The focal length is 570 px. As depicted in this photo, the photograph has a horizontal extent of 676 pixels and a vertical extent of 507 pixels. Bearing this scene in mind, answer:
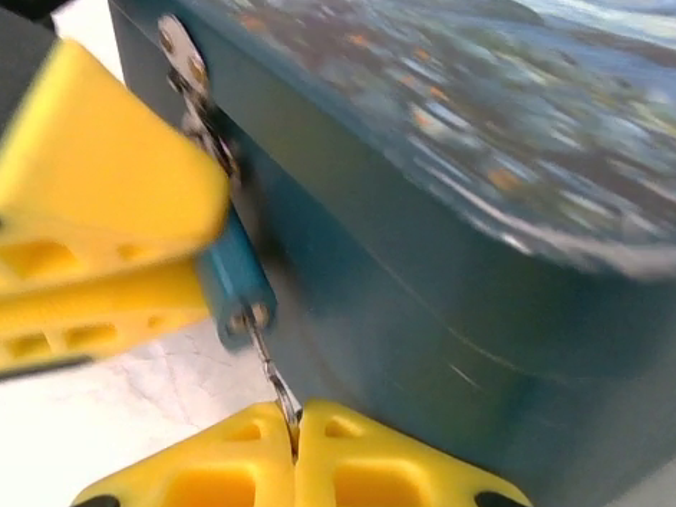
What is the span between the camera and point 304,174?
3.09 inches

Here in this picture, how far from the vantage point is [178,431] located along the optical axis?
19.3cm

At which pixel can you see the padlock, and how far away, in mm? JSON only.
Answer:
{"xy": [237, 287], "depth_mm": 94}

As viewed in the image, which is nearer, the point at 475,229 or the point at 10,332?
the point at 475,229

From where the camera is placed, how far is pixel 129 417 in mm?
203

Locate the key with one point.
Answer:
(279, 379)

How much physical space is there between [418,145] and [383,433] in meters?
0.041

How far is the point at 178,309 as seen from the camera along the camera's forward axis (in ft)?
0.357

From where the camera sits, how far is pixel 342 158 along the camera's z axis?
0.069 m

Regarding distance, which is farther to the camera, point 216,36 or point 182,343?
point 182,343

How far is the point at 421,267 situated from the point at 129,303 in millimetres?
62

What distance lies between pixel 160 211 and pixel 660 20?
0.272 feet

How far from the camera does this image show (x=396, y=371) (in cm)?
8.1

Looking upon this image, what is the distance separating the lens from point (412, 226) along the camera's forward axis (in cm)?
6.2

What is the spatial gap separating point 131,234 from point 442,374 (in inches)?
1.93

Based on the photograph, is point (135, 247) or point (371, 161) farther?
point (135, 247)

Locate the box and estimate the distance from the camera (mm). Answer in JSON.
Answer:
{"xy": [480, 132], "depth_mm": 64}

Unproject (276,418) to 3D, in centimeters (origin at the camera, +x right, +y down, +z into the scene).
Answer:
(-0.9, 2.4, 8.4)

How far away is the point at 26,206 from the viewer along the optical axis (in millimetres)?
73

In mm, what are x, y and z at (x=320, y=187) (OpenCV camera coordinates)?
(-2, -9, 76)
